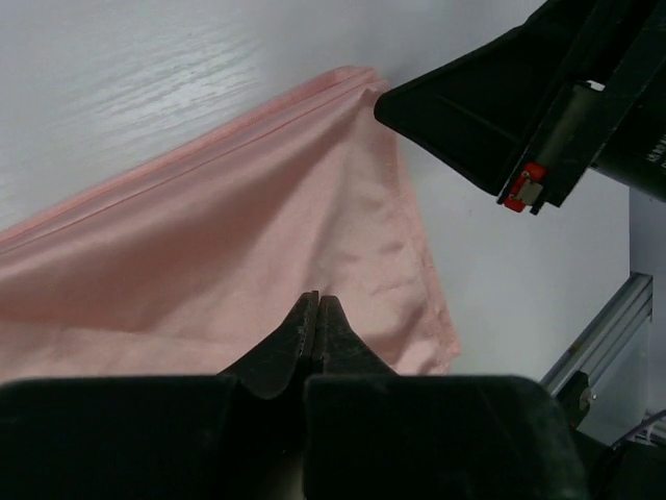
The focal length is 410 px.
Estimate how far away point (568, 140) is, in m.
0.147
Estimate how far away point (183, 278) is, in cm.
20.1
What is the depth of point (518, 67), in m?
0.164
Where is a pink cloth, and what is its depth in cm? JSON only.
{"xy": [174, 265], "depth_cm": 19.7}
